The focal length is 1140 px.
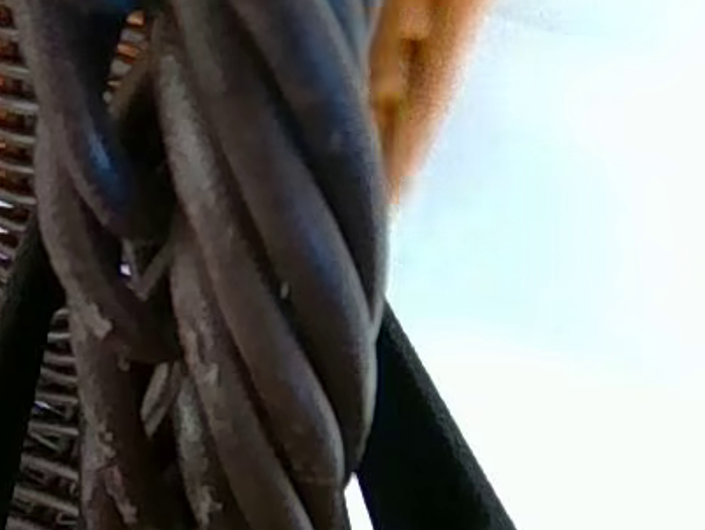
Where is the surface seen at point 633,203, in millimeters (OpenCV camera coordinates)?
(69, -16, 319)

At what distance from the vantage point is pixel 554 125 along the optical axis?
316 mm

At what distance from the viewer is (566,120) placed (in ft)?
1.031

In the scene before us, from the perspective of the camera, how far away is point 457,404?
0.354 metres

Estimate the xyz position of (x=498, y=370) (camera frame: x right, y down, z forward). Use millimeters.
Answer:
(39, 30, 347)

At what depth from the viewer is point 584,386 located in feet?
1.124

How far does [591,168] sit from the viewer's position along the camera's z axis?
31.8 centimetres

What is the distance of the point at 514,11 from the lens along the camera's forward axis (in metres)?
0.306

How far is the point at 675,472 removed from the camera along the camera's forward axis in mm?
347

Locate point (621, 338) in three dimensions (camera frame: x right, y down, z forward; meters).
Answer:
(0.069, 0.020, 0.335)

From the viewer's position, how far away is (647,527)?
1.167 ft

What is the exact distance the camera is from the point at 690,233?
0.319m
